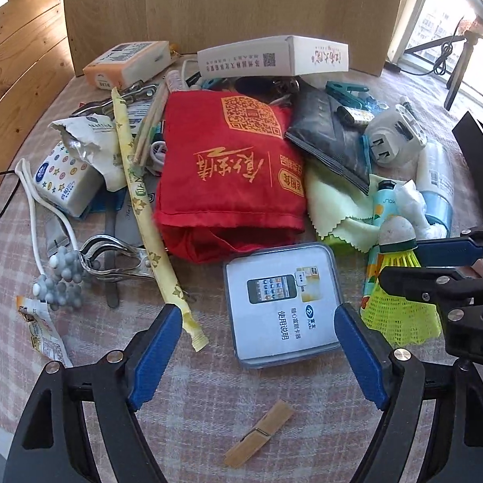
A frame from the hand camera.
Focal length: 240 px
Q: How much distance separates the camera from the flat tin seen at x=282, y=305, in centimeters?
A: 12.2 cm or so.
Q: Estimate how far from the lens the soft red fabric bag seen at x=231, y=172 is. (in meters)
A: 0.115 m or so.
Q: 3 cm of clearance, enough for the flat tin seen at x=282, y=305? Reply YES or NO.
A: NO
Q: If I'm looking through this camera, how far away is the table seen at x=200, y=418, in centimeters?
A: I'd say 11.7 cm.
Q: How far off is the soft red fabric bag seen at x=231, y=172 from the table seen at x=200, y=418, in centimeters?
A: I'd say 14.6 cm.
